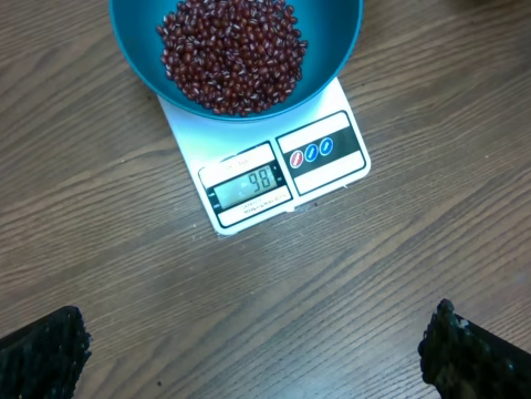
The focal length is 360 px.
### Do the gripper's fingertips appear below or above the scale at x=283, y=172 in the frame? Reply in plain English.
The gripper's fingertips appear below the scale at x=283, y=172 in the frame.

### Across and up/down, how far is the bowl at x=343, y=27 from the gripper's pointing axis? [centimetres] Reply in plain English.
The in-plane displacement from the gripper axis to the bowl at x=343, y=27 amounts to 6.0 cm to the right and 7.1 cm up.

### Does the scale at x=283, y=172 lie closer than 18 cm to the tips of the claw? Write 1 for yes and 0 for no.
0

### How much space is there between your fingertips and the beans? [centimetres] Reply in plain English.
23.8 cm away.

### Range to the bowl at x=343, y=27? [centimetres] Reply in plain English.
It's about 26.3 cm away.

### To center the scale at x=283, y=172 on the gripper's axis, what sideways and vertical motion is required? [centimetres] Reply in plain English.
It's 1.9 cm to the right and 4.5 cm down.

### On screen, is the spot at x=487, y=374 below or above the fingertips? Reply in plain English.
The spot at x=487, y=374 appears below the fingertips in the image.

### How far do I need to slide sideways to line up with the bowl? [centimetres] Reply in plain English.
Just about 6.0 cm to the right.

